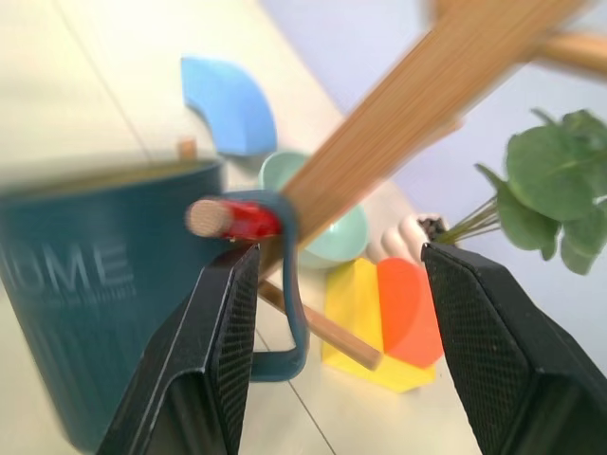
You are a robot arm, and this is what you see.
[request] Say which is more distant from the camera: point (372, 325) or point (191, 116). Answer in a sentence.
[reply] Of the pair point (372, 325) and point (191, 116), the one farther out is point (191, 116).
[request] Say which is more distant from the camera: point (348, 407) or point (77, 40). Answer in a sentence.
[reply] Of the pair point (348, 407) and point (77, 40), the one farther out is point (77, 40).
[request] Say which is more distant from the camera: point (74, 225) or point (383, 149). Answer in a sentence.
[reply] Of the pair point (74, 225) and point (383, 149), the one farther out is point (383, 149).
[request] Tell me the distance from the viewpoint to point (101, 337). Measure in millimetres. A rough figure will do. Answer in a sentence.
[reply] The depth of point (101, 337) is 112 mm.
